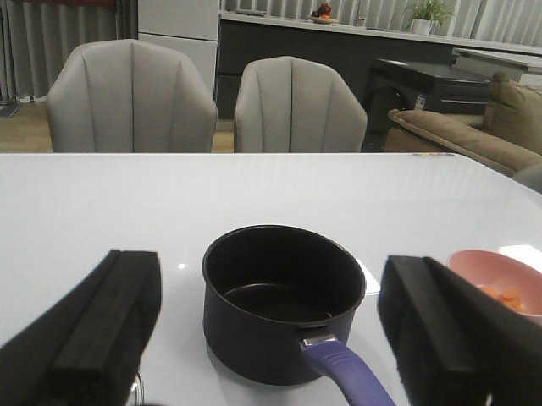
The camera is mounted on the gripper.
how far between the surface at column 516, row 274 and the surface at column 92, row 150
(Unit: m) They're about 1.150 meters apart.
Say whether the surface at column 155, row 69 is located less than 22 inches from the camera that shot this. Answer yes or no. no
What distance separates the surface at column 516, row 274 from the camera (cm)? That's 55.4 centimeters.
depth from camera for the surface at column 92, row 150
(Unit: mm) Looks like 1275 millimeters.
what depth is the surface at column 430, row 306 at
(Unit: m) Roughly 0.089 meters.
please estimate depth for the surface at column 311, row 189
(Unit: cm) That's 84.0 centimeters.
